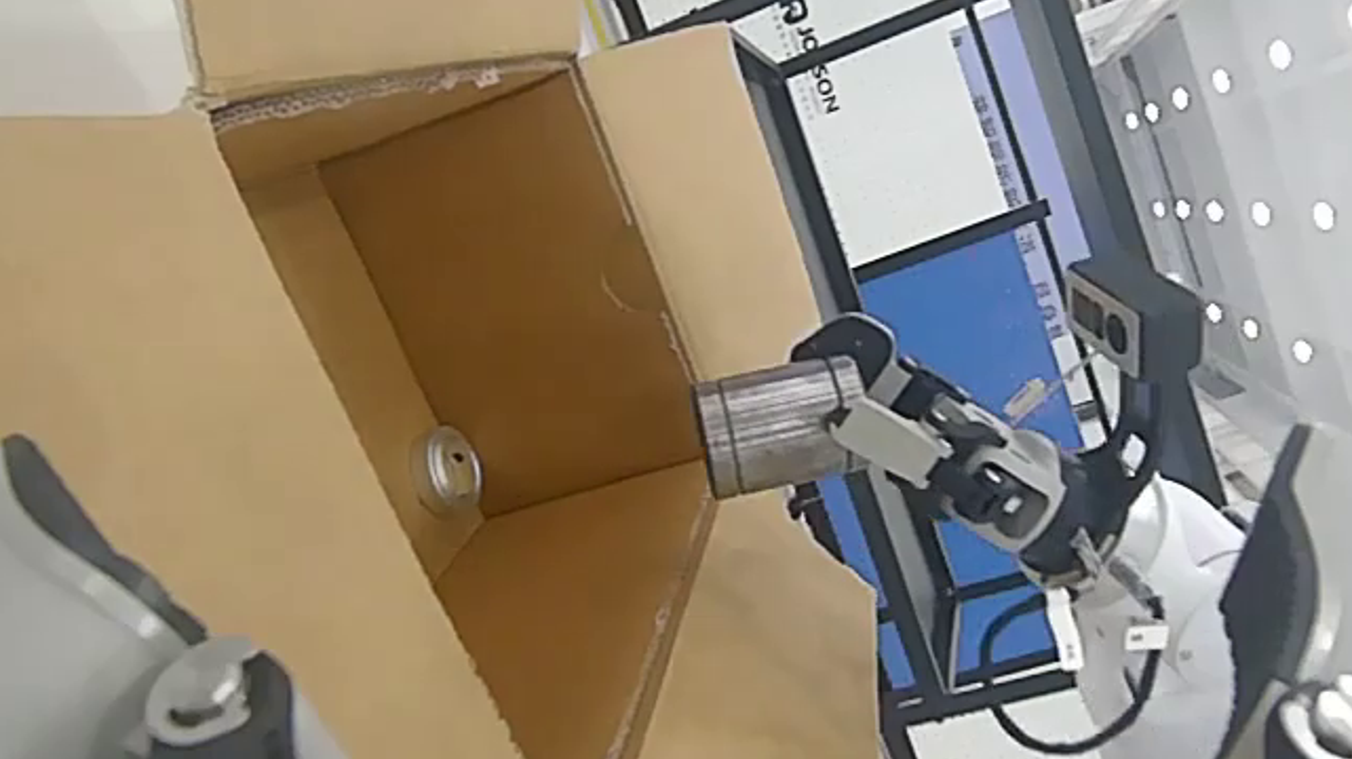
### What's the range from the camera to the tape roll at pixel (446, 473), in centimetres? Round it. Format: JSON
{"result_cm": 55}

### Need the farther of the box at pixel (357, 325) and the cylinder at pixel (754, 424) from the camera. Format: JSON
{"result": "box"}

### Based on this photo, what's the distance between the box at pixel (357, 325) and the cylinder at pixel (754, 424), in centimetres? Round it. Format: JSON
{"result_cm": 24}

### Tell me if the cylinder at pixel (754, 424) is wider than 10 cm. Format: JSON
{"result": false}

